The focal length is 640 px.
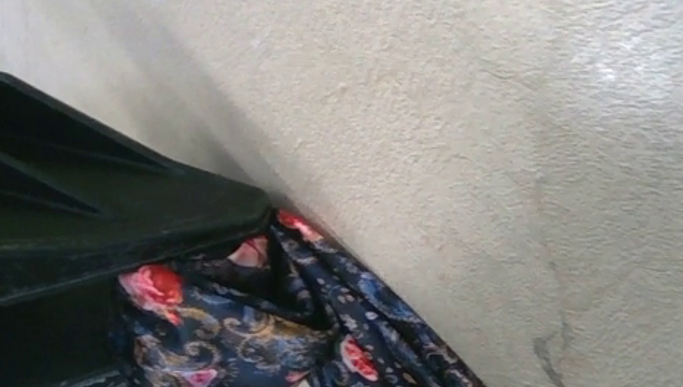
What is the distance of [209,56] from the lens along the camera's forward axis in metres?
0.186

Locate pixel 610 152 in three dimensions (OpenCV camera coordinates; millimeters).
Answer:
(40, -6, 94)

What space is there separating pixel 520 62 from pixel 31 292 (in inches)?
4.36

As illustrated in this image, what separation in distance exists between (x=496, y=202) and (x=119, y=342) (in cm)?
10.5

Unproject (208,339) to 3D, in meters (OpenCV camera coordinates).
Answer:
(-0.032, 0.035, 0.154)

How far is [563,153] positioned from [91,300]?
138 millimetres

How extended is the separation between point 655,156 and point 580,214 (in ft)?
0.054

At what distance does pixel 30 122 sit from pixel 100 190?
28 millimetres

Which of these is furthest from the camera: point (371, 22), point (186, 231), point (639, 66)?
point (186, 231)

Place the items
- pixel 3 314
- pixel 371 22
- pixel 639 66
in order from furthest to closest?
1. pixel 3 314
2. pixel 371 22
3. pixel 639 66

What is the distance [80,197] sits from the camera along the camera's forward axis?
0.489 feet

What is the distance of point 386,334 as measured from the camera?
0.472ft

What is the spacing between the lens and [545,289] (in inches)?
4.38

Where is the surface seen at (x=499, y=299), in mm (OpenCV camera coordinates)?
(31, 20, 121)

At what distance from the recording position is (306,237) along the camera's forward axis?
161 mm

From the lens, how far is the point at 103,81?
0.261 metres

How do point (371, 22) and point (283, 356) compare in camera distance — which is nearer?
point (371, 22)

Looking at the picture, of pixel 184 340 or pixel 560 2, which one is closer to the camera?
pixel 560 2

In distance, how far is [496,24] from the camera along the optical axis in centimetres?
10.5

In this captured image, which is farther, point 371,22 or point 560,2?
point 371,22

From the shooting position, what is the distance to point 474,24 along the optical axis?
4.26 inches

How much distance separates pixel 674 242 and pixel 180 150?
0.549 feet

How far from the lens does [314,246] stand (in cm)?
15.9
